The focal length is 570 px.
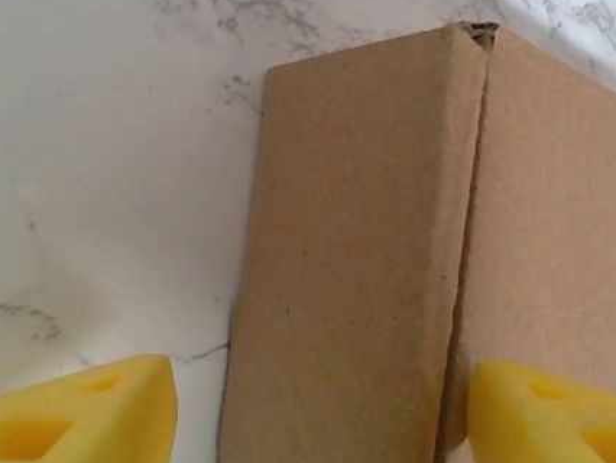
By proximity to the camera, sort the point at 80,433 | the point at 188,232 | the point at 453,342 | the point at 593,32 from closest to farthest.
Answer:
the point at 80,433
the point at 453,342
the point at 188,232
the point at 593,32

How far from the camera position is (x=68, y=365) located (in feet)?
0.333

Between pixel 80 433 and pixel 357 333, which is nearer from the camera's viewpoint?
pixel 80 433

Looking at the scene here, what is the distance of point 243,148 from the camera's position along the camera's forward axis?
120 millimetres

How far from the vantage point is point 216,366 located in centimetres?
12.2

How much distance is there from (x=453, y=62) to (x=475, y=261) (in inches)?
1.20

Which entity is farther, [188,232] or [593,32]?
[593,32]

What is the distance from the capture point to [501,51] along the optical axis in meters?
0.087

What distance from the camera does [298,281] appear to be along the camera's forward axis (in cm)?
10.4

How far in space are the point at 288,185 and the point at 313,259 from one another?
16 millimetres

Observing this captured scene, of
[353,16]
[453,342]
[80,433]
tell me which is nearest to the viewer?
[80,433]

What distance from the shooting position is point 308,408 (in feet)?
0.334

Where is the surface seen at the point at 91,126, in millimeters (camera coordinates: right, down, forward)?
(-38, -18, 99)

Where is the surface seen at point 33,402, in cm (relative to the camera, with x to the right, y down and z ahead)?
(-3.6, 2.2, 7.5)

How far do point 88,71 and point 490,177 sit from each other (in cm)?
7.0

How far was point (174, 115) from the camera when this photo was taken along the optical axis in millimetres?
109

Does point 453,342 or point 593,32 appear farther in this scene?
point 593,32

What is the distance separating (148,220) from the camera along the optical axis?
10.8cm

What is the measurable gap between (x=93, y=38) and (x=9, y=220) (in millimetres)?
34

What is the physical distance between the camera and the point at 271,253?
111mm

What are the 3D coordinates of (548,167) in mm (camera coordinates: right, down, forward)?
(43, -11, 99)
